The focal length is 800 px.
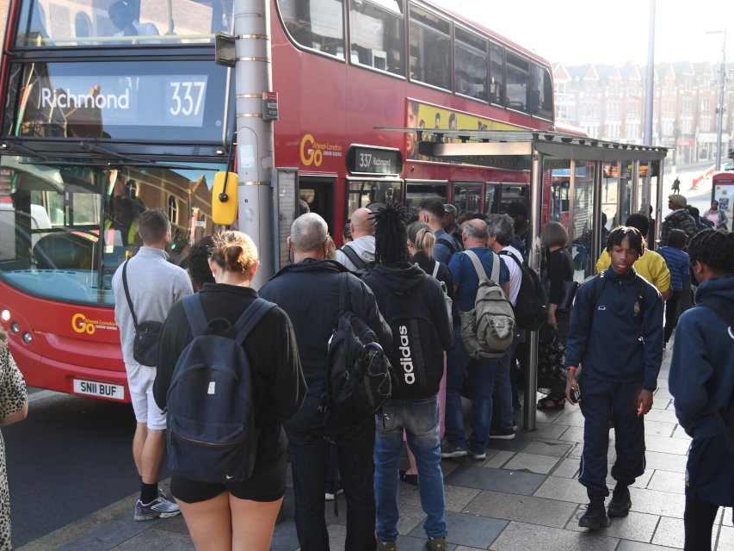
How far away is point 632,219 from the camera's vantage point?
7.59 metres

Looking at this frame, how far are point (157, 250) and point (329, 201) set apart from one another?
262 cm

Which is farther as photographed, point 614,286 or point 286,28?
point 286,28

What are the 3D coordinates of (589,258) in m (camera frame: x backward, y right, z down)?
(-10.18, 2.84, -0.21)

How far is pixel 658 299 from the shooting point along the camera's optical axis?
4.62 meters

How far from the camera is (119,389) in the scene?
6381 millimetres

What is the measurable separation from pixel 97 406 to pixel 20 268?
1.64m

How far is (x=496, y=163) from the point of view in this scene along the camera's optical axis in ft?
33.2

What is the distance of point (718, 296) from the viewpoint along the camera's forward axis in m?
3.48

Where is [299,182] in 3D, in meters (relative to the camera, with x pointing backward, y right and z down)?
(-6.38, -0.54, -0.74)

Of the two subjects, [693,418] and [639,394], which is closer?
[693,418]

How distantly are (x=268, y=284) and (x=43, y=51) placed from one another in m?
4.10

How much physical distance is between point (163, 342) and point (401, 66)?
6.05 metres

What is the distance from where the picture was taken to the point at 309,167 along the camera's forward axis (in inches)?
274

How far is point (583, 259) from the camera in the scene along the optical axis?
9919mm

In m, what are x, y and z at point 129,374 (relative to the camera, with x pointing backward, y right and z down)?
(-5.12, -1.52, 0.63)

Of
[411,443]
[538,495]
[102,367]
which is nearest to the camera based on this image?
[411,443]

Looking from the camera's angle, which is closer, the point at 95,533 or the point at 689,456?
the point at 689,456

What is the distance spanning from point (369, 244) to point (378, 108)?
2845mm

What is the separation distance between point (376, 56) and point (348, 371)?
520cm

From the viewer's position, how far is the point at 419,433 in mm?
4299

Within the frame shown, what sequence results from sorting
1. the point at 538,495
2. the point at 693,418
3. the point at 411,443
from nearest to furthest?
1. the point at 693,418
2. the point at 411,443
3. the point at 538,495

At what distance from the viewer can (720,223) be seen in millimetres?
19985
